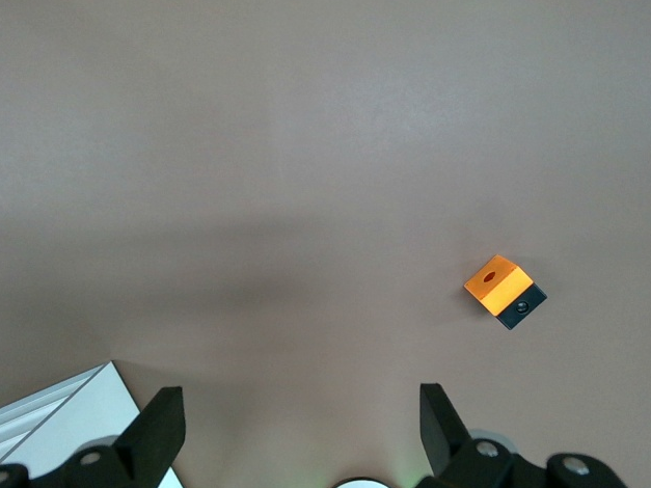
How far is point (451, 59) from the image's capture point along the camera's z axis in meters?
0.554

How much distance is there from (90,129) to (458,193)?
54.7 centimetres

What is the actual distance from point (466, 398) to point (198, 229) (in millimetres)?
514

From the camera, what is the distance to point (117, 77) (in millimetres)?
569

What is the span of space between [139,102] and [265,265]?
29.7cm

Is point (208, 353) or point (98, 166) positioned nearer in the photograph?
point (98, 166)

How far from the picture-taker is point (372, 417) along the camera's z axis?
67.7 centimetres

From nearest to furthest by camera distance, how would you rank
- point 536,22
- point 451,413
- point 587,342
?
point 451,413 → point 536,22 → point 587,342

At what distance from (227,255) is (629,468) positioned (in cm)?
77.7

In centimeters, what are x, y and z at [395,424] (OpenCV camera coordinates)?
(11.8, 30.7, 67.9)

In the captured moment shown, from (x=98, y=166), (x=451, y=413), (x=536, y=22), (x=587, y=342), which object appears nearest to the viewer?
(x=451, y=413)

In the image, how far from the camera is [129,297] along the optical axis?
637 mm

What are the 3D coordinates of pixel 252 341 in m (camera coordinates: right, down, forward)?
(-0.117, 0.157, 0.649)

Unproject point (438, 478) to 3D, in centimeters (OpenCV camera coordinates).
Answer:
(2.6, 5.3, 9.0)

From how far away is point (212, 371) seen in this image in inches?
26.05

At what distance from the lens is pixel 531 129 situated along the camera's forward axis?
0.571 m

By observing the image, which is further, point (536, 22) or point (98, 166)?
point (98, 166)

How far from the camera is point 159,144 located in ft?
1.926

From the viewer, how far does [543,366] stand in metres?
0.649

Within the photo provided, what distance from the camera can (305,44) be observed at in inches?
21.81

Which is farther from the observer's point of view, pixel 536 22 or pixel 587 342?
pixel 587 342

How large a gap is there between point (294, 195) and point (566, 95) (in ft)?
1.353

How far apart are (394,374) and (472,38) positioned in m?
0.517
